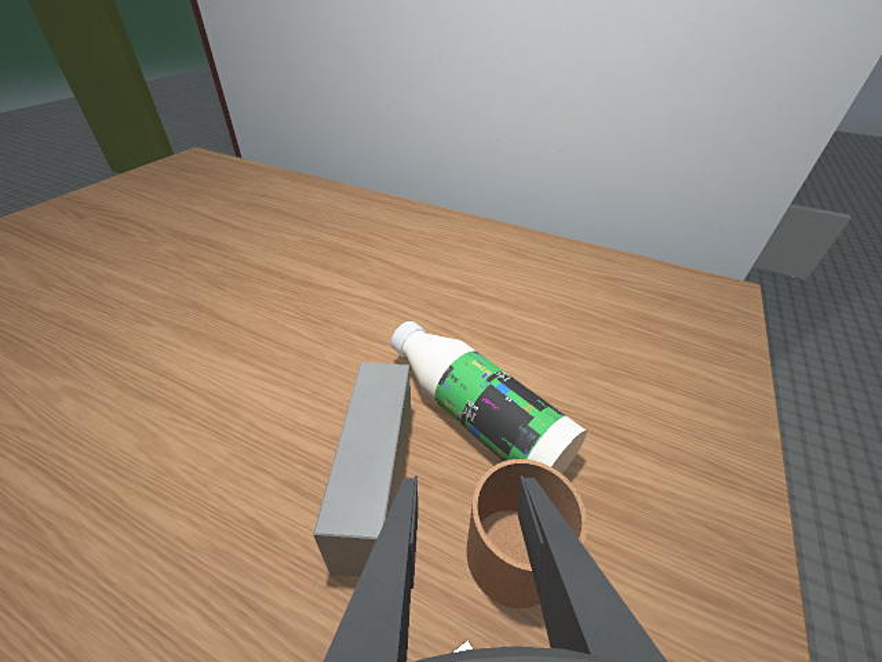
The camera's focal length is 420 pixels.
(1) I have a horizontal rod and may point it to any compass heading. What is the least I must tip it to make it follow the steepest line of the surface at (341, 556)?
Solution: 90°
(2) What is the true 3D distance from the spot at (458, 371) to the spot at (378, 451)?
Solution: 88mm
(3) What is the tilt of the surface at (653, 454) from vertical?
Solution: 90°
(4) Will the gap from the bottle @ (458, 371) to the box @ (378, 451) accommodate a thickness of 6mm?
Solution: Yes
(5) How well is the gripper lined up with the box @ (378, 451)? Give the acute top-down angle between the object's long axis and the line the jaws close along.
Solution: 86°
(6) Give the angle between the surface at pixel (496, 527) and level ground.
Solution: 0°
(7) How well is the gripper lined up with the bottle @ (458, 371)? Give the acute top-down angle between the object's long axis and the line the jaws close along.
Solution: 47°
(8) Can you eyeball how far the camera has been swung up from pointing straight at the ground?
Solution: 48°
